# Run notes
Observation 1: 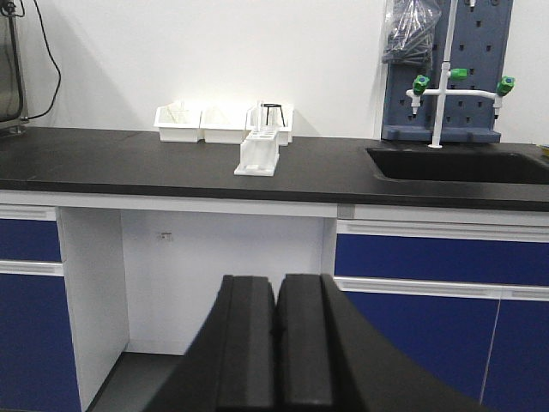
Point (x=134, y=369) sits 1.43 m from the camera.
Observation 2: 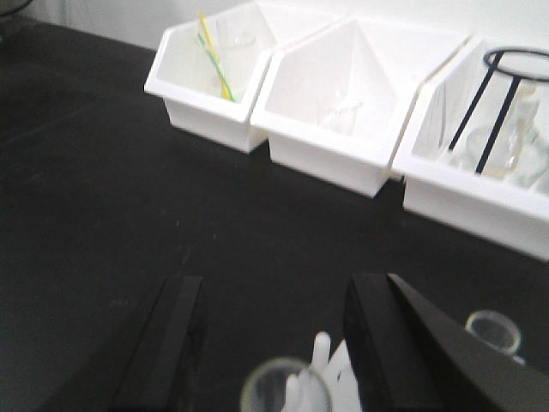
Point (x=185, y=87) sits 0.55 m from the camera.
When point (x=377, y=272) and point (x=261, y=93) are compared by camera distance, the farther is point (x=261, y=93).
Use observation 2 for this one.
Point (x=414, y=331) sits 0.09 m from the camera.
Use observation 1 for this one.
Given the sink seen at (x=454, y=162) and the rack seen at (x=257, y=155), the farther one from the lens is the sink.
